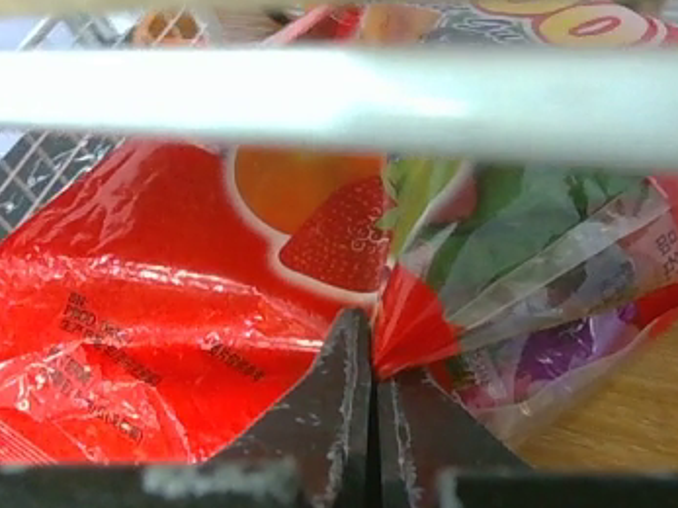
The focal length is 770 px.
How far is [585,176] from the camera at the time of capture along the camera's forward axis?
5.08 inches

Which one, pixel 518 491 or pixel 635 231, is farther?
pixel 635 231

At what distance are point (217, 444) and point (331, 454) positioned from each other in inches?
2.73

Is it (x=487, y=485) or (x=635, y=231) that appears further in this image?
(x=635, y=231)

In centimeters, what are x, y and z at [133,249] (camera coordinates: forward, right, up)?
(16.3, -4.3, 0.1)

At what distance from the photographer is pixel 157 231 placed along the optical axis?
164 millimetres

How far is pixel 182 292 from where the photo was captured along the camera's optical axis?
156 millimetres

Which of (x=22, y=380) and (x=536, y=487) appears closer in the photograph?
(x=536, y=487)

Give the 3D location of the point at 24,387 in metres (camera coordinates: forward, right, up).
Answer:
(0.163, -0.065, -0.028)

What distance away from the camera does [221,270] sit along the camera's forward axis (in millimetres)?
155

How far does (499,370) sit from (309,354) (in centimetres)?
3.6

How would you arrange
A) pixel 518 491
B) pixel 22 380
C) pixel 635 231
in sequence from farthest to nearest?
pixel 22 380, pixel 635 231, pixel 518 491

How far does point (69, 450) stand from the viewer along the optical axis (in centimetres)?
15.6

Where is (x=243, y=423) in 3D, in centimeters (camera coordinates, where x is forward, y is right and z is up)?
(14.5, -1.8, -3.1)

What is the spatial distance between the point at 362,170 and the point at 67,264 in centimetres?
6.6

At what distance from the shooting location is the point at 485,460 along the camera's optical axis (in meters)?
0.079

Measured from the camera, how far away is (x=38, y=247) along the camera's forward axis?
0.560ft

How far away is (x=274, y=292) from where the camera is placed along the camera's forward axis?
15.0cm

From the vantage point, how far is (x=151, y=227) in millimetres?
165

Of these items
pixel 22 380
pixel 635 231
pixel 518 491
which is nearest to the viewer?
pixel 518 491

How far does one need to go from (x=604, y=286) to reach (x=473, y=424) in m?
0.051

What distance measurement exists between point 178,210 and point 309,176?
0.029 m

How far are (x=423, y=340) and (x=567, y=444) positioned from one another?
0.238 ft
